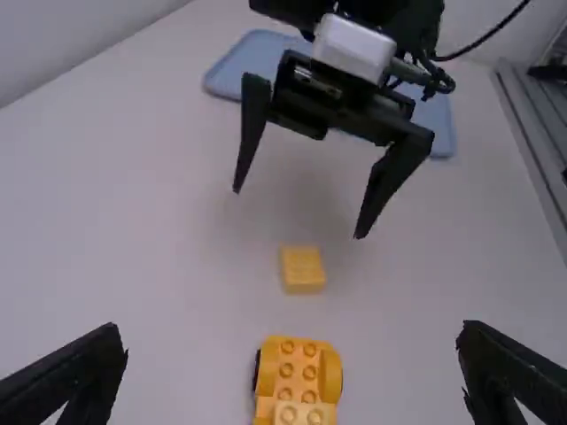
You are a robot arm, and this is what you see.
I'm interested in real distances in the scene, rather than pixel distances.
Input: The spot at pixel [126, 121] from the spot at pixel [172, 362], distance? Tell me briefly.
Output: Close to 31.1 cm.
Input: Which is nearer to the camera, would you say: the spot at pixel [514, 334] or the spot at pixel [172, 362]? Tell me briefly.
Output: Closer: the spot at pixel [172, 362]
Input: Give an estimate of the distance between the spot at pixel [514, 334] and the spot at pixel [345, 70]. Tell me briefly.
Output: Best guess: 28.4 cm.
